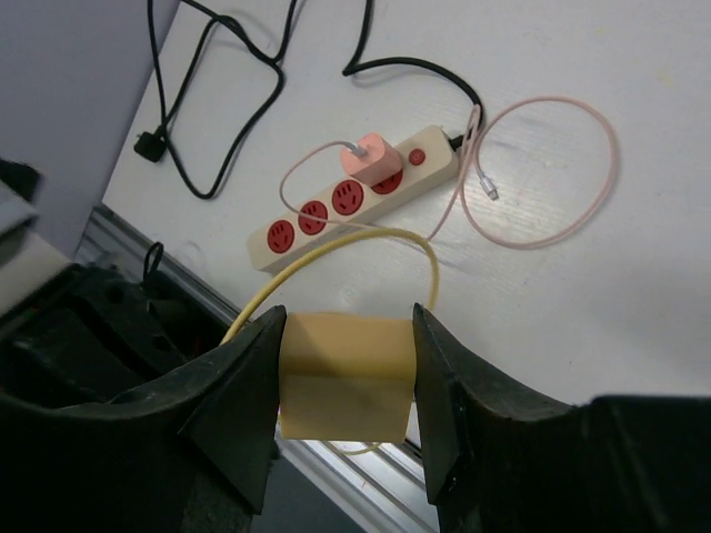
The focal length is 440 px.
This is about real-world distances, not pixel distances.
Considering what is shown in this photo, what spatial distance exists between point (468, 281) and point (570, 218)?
10.2 centimetres

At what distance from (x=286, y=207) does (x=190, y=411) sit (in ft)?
1.510

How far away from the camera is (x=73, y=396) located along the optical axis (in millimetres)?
182

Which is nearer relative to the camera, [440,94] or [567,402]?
[567,402]

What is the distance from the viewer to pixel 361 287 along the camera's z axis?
45.5cm

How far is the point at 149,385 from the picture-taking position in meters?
0.082

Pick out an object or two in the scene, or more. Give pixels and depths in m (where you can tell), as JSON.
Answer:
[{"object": "yellow plug", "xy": [340, 382], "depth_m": 0.131}, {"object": "black cord", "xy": [267, 100]}, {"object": "power strip", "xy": [290, 235], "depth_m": 0.468}, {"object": "pink plug", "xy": [372, 159], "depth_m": 0.379}, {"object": "table", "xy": [621, 311], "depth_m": 0.341}]

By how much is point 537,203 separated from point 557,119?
0.076 m

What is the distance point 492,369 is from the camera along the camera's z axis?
9.2 cm

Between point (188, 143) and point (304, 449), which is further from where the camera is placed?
point (188, 143)

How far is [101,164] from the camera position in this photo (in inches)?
26.85

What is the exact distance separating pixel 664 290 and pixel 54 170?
2.507 feet

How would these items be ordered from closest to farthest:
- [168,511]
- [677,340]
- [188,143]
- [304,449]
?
1. [168,511]
2. [677,340]
3. [304,449]
4. [188,143]

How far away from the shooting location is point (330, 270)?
0.475 metres

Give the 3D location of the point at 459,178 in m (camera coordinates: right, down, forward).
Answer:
(0.090, -0.082, 0.415)

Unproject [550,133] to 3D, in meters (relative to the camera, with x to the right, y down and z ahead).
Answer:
(0.164, -0.115, 0.382)

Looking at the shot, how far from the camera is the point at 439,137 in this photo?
1.312 ft

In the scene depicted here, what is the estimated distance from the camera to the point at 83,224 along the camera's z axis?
700 mm
